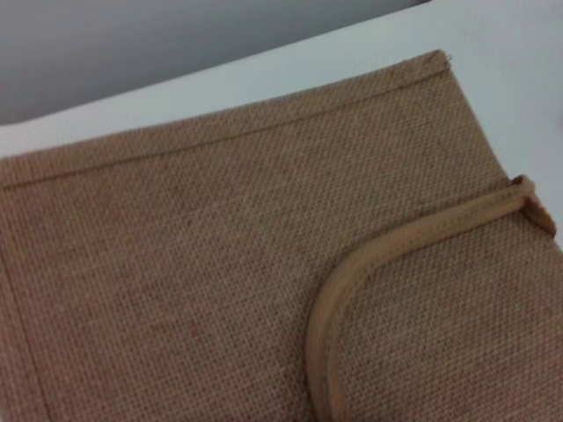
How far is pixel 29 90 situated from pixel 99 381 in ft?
0.616

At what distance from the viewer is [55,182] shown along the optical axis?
0.758ft

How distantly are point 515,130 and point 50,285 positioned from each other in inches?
10.83

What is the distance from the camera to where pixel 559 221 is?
11.76 inches

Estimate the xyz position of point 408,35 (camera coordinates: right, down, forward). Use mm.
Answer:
(89, -120, 363)

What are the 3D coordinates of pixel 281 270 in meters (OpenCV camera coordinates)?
(0.002, 0.025, 0.234)

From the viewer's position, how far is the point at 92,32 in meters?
0.301

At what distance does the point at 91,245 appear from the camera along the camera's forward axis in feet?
0.731

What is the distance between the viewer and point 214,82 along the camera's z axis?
30.3cm

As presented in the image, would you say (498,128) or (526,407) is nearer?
(526,407)

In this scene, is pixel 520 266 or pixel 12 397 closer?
pixel 12 397

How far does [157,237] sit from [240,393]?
0.073m

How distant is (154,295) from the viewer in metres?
0.219

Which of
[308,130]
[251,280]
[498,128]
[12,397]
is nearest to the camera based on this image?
[12,397]

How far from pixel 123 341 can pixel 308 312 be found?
76 millimetres

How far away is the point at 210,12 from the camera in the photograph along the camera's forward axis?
33.5 centimetres

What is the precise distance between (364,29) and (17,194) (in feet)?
0.785

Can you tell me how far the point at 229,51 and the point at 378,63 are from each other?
10.4 centimetres

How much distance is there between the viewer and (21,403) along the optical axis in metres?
0.192

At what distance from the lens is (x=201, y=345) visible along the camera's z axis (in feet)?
0.702

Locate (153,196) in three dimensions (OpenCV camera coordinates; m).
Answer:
(-0.054, -0.007, 0.237)

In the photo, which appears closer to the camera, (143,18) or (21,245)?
(21,245)

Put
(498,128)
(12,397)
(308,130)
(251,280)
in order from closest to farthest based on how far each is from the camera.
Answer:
1. (12,397)
2. (251,280)
3. (308,130)
4. (498,128)
